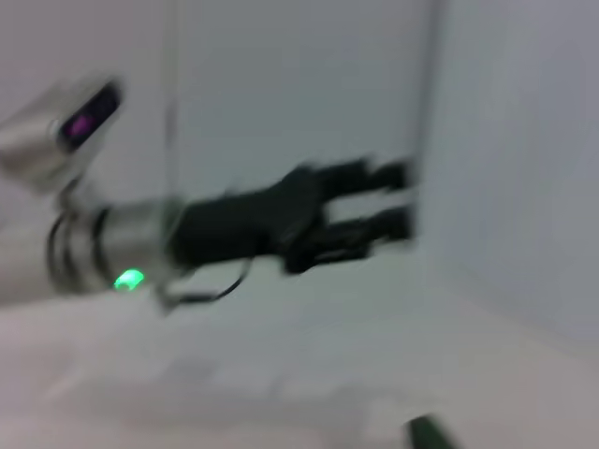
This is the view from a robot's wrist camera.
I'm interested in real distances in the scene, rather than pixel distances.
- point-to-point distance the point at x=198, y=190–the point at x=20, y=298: 0.38 m.
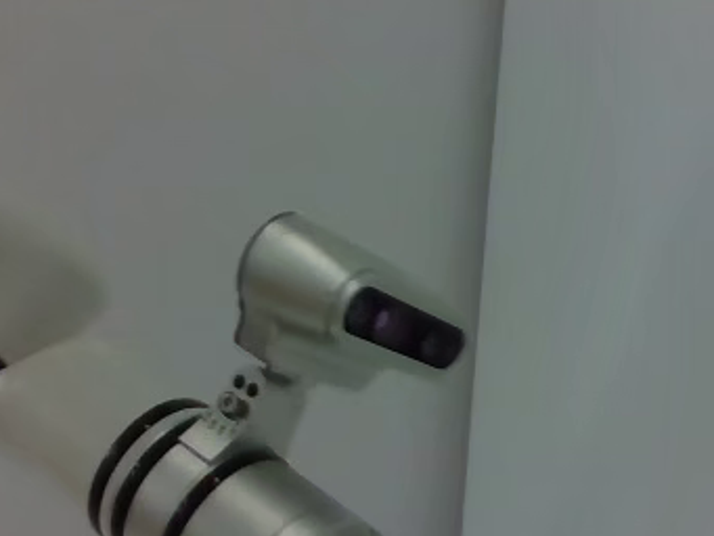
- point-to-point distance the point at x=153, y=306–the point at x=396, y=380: 0.19 m.
